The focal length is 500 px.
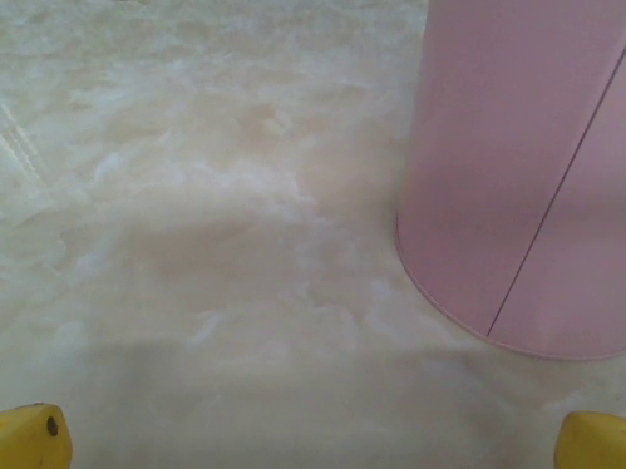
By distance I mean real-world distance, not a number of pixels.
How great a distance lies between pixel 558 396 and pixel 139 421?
13.0 cm

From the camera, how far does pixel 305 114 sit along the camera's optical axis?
25.0 cm

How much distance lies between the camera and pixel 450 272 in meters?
0.16

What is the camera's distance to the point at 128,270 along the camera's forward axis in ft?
0.62

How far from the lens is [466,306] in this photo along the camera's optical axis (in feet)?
0.52

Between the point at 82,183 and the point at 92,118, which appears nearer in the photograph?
the point at 82,183

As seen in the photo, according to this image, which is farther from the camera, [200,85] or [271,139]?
[200,85]

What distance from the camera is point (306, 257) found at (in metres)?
0.19

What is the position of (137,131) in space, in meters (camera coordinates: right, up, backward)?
(-0.087, 0.051, -0.246)

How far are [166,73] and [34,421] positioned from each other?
0.23m

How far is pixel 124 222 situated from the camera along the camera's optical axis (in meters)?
0.21

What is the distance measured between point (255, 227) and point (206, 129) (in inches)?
2.80

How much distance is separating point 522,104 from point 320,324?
97 millimetres

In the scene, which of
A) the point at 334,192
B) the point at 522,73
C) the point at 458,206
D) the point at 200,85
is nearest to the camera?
the point at 522,73

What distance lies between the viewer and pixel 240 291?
181mm

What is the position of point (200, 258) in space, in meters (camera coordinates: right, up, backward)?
(-0.044, -0.010, -0.192)

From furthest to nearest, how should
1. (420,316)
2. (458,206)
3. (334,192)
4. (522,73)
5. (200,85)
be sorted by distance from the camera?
(200,85) → (334,192) → (420,316) → (458,206) → (522,73)

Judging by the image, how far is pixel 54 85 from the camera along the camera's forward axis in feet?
0.91

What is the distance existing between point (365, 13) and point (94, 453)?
28.6 cm

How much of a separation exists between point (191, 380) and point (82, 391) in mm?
36

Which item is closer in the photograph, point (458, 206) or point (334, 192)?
point (458, 206)

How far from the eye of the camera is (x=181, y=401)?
15.4 cm

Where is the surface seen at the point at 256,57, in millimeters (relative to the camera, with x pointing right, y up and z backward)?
(-32, 102, -287)
